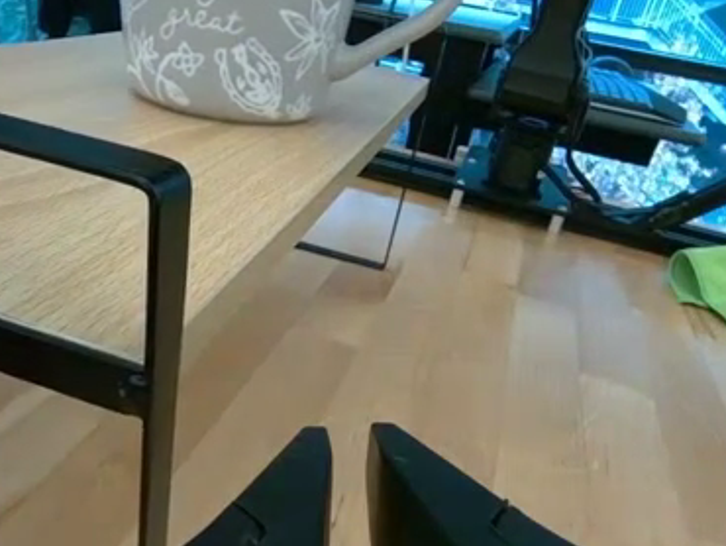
[request] how far from the grey mug are the gripper tips right now
[mm] No need to be exact. Answer in a sentence.
[reply] The fingertips are 190mm from the grey mug.
[request] Camera-to-handle range? [mm] No need to be exact. Answer in a sentence.
[reply] It's about 266mm away.
[request] How far sideways must you move the gripper to be aligned with the handle? [mm] No need to be exact. Tell me briefly.
[reply] Around 17mm right.
[request] State the up/down offset of the handle from the gripper's pointing line in the gripper frame. [mm] No need to be exact. Tell me briefly.
[reply] Roughly 80mm up.
